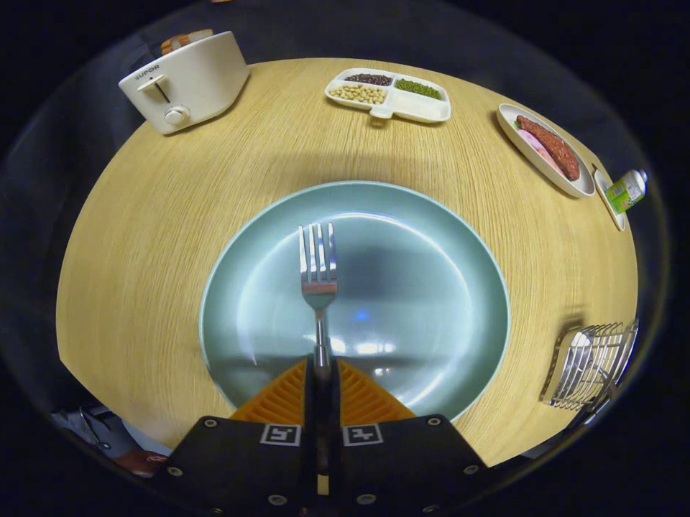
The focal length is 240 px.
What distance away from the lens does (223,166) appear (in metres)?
0.201

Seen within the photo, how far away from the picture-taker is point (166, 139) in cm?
22.0

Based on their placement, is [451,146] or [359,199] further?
[451,146]

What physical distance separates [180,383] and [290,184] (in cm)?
22.9

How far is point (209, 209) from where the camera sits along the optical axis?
0.610 ft

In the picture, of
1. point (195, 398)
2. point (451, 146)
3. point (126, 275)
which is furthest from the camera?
point (451, 146)

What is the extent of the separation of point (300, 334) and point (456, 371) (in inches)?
4.76

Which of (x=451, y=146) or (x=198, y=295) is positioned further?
(x=451, y=146)

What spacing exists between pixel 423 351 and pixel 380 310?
1.89 inches

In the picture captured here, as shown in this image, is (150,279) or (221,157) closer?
(150,279)

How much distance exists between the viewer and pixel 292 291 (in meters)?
0.161

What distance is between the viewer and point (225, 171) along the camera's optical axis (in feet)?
0.653

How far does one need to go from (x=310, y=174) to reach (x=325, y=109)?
12.7 cm

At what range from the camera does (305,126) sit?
21.9cm

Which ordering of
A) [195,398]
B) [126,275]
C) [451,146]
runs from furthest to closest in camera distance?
[451,146], [126,275], [195,398]

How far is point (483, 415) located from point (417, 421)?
0.511ft

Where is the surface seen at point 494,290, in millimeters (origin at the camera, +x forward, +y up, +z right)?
(143, -25, 108)

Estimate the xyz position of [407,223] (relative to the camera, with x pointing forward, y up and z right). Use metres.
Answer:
(0.170, 0.030, 0.047)

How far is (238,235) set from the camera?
5.77 inches

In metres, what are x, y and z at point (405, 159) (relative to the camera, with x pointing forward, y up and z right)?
(0.206, 0.110, 0.061)

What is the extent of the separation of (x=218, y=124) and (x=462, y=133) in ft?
1.013

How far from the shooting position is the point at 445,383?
0.458 ft

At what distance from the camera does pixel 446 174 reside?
20.3 centimetres
